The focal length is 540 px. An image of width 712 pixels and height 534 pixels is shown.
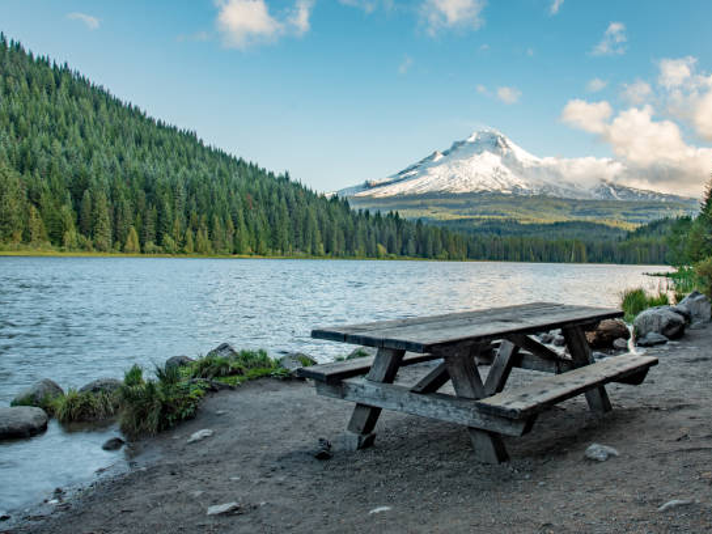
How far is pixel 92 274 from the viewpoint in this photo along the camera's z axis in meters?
53.9

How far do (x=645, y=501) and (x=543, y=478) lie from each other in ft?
3.53

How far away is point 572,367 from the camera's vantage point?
7790 mm

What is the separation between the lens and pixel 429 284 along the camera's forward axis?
54034mm

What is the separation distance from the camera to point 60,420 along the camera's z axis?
30.3ft

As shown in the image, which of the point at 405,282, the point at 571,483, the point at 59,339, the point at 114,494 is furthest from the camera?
the point at 405,282

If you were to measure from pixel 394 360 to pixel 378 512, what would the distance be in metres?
1.85

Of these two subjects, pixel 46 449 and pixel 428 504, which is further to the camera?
pixel 46 449

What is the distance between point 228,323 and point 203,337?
3393 mm

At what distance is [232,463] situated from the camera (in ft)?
21.8

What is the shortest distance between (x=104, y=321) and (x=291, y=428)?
1833 centimetres

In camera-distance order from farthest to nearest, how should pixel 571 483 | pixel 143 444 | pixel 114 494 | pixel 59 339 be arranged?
pixel 59 339 → pixel 143 444 → pixel 114 494 → pixel 571 483

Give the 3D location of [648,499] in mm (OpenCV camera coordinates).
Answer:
(2259, 1795, 4095)

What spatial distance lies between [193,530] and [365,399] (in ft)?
7.36

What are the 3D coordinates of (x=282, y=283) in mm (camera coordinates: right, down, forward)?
(-6916, 1549, 50478)

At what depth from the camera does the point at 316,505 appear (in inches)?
200

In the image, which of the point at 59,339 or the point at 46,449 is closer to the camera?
the point at 46,449

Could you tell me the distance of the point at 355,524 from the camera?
4.56m

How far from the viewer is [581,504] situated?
13.7 feet

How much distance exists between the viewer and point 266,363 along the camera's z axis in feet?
39.9

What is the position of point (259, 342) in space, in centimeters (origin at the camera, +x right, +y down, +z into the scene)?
(-339, 266, 1900)

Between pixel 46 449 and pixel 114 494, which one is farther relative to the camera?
pixel 46 449

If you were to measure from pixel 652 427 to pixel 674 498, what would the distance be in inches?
89.4
